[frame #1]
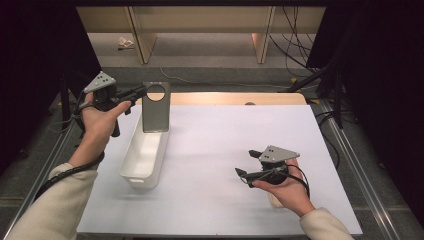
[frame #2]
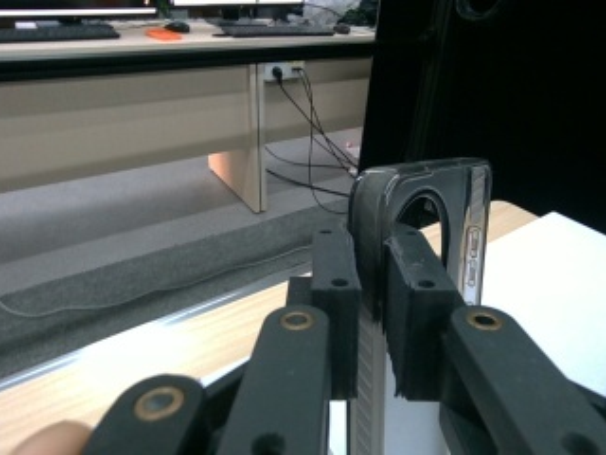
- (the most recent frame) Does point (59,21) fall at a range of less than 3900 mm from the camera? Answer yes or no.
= Yes.
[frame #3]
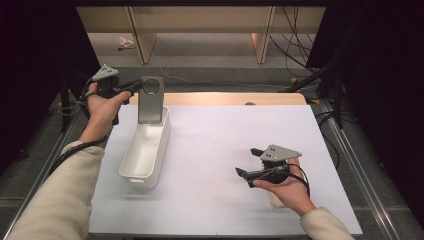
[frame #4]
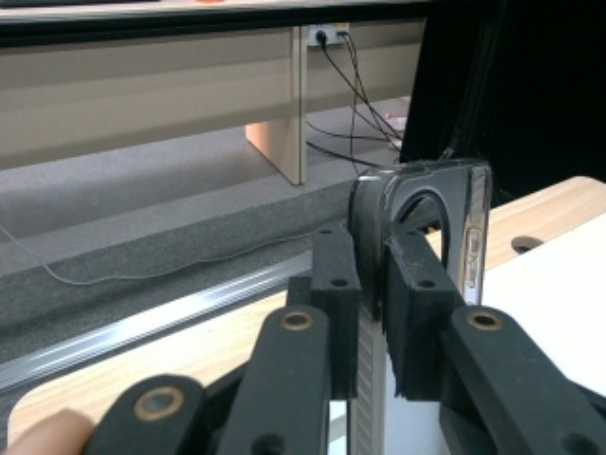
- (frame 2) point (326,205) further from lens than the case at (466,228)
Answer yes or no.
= Yes.
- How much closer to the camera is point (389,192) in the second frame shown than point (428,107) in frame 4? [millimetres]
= 1382
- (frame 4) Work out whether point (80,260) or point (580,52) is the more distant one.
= point (80,260)
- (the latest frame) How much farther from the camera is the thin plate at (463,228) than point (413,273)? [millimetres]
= 50
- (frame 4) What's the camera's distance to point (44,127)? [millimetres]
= 1328
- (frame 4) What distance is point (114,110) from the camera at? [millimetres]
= 1385
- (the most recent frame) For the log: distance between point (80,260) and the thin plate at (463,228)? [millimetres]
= 1597
